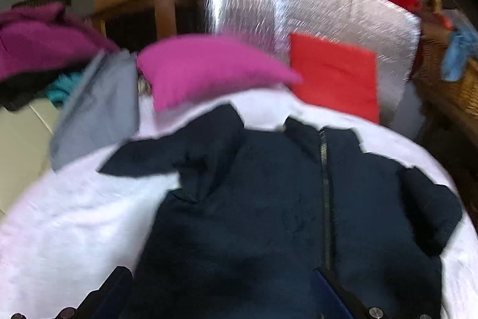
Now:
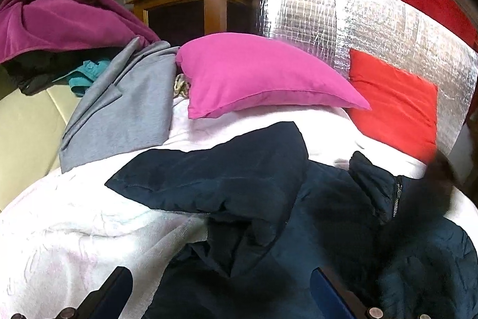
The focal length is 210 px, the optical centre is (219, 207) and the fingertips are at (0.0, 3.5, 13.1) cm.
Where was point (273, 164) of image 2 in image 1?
[218, 138]
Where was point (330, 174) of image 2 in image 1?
[267, 137]
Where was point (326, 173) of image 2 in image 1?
[264, 137]
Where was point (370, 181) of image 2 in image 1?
[300, 136]
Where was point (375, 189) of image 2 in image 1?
[305, 142]
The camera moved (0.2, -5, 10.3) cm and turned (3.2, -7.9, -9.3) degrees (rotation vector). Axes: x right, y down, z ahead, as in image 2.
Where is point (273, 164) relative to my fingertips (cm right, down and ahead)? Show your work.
Same point in image 1: (218, 138)
Lens distortion: too large to triangulate
Estimated depth ~ 17.3 cm
Right of the camera ~ 4.6 cm
Down from the camera ~ -3.6 cm
Offset = (right, down, depth) - fingertips = (4.6, -3.6, 17.3) - (0.0, 3.5, 13.1) = (4.6, -7.1, 4.2) cm
Would closing now pinch that exact spot? no
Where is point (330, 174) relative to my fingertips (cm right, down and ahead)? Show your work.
Same point in image 1: (267, 137)
Lens distortion: too large to triangulate
Estimated depth ~ 28.3 cm
Right of the camera ~ 16.8 cm
Down from the camera ~ -5.0 cm
Offset = (right, down, depth) - fingertips = (16.8, -5.0, 28.3) - (0.0, 3.5, 13.1) = (16.8, -8.5, 15.2) cm
Would closing now pinch that exact spot? no
